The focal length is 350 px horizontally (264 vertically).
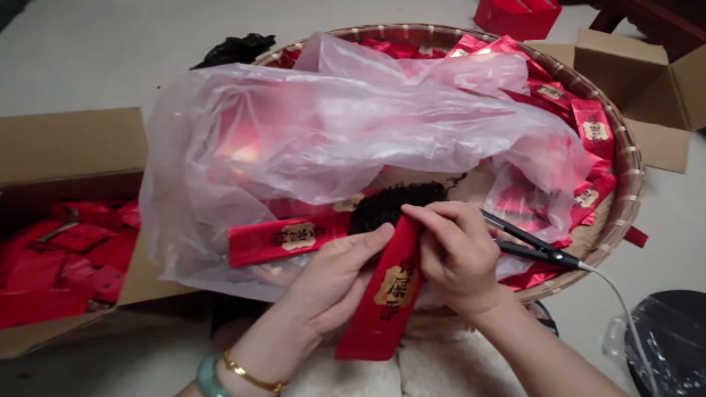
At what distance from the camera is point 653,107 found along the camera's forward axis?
2.724ft

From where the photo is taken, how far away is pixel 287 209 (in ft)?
1.666

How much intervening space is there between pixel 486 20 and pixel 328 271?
5.405 ft

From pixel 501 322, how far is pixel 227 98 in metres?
0.349

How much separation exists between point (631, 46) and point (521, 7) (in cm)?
63.7

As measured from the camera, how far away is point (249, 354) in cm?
31.4

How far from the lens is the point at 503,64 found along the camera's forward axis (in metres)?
0.483

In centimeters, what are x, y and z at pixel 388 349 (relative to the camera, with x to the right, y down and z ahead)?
(3.2, 15.9, 32.9)

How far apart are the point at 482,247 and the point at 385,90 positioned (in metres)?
0.216

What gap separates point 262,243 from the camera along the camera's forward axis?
0.451 m

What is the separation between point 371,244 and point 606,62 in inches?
42.61

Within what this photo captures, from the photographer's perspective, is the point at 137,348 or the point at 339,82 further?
the point at 137,348

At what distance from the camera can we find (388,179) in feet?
1.643

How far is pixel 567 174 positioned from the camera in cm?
42.6

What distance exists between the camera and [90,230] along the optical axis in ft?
2.491

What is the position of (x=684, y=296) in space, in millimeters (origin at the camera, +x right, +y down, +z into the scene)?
(768, 308, 785)

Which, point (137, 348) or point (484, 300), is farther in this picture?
point (137, 348)

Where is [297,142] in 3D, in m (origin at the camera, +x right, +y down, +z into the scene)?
(-0.063, -0.085, 0.414)

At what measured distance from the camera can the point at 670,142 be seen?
700 millimetres

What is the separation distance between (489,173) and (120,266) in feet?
2.137

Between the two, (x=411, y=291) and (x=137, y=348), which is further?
(x=137, y=348)
